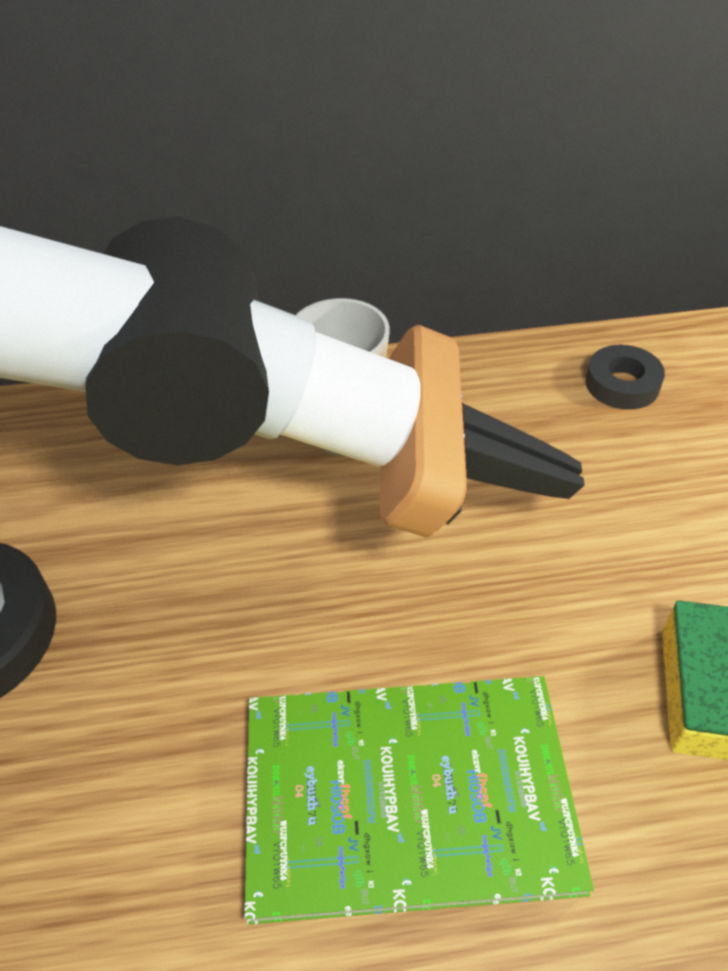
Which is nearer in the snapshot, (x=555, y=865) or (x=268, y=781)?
(x=555, y=865)

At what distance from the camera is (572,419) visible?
0.737m

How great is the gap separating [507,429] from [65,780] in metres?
0.363

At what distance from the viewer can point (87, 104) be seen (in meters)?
0.819

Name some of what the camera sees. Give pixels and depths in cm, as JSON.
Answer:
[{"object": "book", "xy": [409, 801], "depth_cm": 51.1}]

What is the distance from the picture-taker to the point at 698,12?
834 millimetres

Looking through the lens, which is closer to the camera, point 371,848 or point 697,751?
point 371,848

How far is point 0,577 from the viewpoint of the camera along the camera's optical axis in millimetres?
598

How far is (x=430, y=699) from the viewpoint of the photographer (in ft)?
1.818

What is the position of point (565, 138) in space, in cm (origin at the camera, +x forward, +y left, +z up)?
(91.5, -21.8, 37.6)

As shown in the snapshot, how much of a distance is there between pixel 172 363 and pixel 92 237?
1.869 ft

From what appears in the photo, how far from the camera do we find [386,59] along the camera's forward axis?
32.52 inches

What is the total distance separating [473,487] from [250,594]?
20.0 cm

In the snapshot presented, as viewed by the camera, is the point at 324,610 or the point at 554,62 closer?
the point at 324,610

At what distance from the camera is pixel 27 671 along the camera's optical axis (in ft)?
1.897

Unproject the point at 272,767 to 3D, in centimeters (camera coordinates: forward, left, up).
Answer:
(52.6, 5.7, -17.6)

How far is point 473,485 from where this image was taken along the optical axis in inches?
27.16

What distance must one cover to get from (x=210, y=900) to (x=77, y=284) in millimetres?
351
